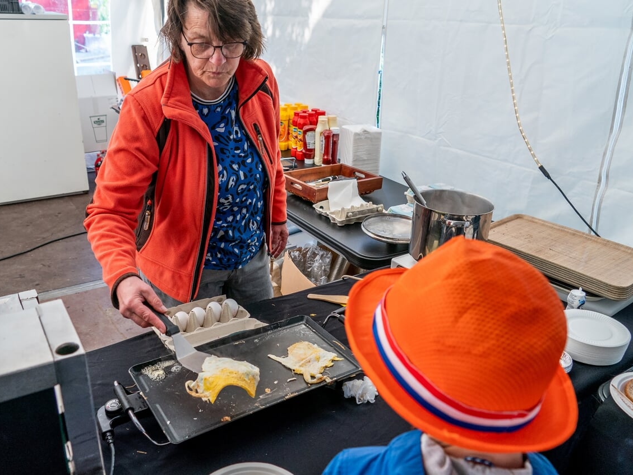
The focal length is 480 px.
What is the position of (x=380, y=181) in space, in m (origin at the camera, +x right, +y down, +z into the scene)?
(0.35, -0.30, 2.61)

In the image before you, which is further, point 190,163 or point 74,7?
point 74,7

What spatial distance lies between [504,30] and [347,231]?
1.16 metres

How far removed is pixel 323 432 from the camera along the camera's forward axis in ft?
3.58

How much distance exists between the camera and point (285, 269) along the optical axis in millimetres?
2790

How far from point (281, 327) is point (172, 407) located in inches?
16.5

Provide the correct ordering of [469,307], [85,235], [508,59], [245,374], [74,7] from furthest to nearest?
1. [74,7]
2. [85,235]
3. [508,59]
4. [245,374]
5. [469,307]

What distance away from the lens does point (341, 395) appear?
3.97ft

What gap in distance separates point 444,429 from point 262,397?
2.00 feet

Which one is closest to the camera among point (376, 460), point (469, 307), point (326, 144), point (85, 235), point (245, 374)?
point (469, 307)

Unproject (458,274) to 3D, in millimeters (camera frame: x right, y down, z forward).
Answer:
(176, 46, 596)

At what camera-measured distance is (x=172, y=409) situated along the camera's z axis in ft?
3.48

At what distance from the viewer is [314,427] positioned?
1.10m

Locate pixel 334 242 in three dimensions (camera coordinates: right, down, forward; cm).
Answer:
(8, 2, 207)

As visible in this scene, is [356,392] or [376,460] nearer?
[376,460]

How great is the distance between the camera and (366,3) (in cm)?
284

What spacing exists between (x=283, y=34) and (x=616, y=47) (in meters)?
2.48

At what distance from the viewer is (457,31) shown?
240 centimetres

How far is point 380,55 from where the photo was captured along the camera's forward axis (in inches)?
111

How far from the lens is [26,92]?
14.2 ft

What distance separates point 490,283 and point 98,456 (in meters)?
0.53

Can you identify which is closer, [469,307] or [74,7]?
[469,307]

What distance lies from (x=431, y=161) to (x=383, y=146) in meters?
0.40
